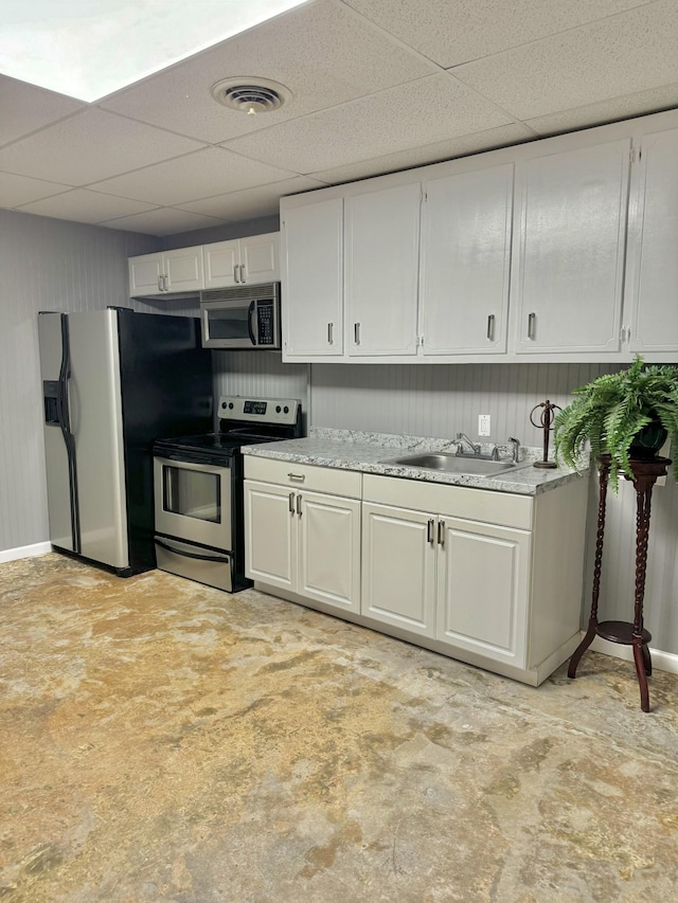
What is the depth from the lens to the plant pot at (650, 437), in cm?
238.7
